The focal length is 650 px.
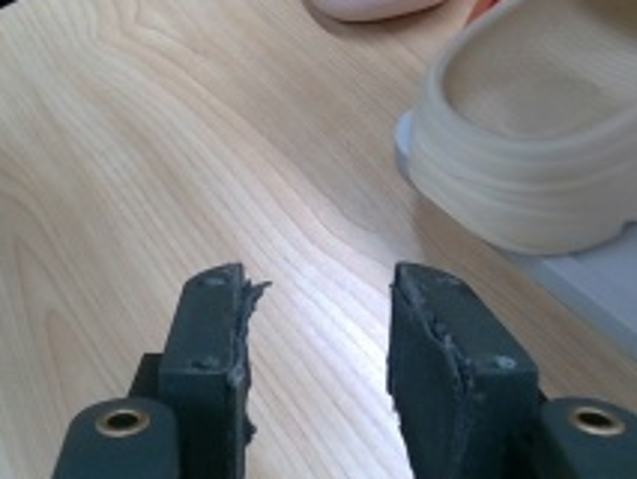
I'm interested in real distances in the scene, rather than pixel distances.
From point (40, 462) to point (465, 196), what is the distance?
0.179m

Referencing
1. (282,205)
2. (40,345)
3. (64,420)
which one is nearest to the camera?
(64,420)

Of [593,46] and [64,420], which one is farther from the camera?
[593,46]

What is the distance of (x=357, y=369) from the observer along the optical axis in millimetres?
235

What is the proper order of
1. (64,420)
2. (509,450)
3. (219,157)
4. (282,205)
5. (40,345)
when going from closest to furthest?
(509,450) → (64,420) → (40,345) → (282,205) → (219,157)

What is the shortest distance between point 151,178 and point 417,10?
16.6cm

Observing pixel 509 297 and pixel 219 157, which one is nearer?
pixel 509 297

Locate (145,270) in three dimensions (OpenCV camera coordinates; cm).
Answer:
(-7.5, 1.4, 27.5)

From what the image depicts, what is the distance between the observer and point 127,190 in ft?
1.010

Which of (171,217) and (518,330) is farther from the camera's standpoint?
(171,217)

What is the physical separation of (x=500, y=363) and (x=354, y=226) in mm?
202

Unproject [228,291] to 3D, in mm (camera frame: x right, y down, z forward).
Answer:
(-13, 8, 95)

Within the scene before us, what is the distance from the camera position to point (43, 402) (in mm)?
241

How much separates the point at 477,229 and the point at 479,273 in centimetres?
2.5

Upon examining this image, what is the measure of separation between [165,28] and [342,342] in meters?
0.240

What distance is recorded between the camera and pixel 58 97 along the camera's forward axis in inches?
14.20

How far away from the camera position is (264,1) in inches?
15.38

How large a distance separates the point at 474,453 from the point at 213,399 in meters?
0.031

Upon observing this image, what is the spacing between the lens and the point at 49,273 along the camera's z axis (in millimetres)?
281

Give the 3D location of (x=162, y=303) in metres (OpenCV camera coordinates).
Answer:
(-0.064, 0.027, 0.263)

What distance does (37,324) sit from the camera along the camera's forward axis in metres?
0.264

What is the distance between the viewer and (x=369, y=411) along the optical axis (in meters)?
0.224

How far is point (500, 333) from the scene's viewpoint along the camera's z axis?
0.272 feet
